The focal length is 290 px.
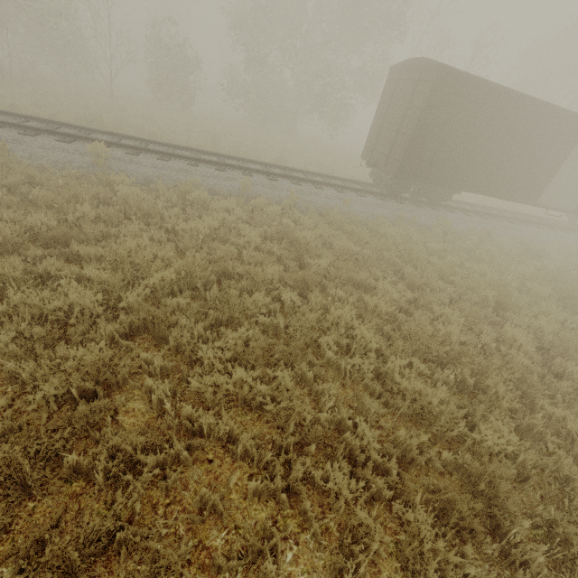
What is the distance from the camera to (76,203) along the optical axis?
654 centimetres

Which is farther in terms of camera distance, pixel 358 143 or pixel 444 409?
pixel 358 143

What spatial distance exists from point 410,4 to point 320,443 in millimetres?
33627

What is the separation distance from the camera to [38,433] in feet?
8.77

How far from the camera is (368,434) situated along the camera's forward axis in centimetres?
351

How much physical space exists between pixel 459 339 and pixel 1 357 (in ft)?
23.2

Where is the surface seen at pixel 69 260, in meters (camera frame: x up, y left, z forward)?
(0.54, 4.19, 5.50)

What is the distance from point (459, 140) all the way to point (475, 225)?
4.18 m

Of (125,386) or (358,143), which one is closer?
(125,386)

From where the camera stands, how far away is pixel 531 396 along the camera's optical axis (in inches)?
194

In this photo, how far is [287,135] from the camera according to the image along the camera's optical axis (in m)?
27.0

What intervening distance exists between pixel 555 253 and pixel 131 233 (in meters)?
17.2

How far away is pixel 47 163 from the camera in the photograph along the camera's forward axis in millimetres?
8336

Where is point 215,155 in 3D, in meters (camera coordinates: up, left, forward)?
(5.62, 3.11, 12.20)

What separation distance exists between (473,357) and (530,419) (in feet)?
3.70

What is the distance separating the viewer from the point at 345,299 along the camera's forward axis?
623cm

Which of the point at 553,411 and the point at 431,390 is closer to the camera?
the point at 431,390

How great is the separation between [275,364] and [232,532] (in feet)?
7.16

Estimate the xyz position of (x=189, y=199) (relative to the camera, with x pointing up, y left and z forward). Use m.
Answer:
(2.61, 2.90, 8.39)

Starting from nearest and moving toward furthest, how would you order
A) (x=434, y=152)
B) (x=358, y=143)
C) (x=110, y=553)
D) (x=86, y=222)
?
(x=110, y=553)
(x=86, y=222)
(x=434, y=152)
(x=358, y=143)

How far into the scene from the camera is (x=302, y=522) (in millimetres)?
2959

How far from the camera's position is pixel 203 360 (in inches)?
154

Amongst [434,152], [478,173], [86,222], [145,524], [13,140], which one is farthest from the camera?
[478,173]
